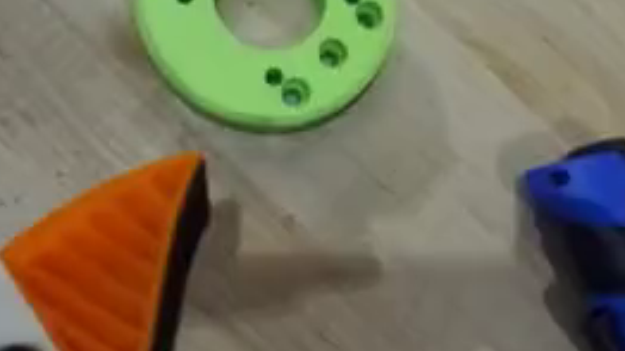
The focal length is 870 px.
What's the distance to the point at (590, 125) from the camera position, in m? Roughly is fine.
Answer: 0.33
What's the range from the camera to the blue screwdriver at (621, 306), in m? Roughly is fine.
Answer: 0.29
I want to know how far the point at (597, 115) is from the camera. In m, please. Roughly is fine.
Answer: 0.33
distance camera the point at (289, 127)
In m, please. Roughly is fine.
Answer: 0.30
Distance of the point at (473, 247) from camera < 0.7 meters? True or false?
Answer: true
From where this photo was taken, how far away is the point at (25, 156), in m? Roughly is fine.
Answer: 0.30
From the point at (192, 77), how far is the blue screwdriver at (621, 306), in m? Roughly is fine.
Answer: 0.16
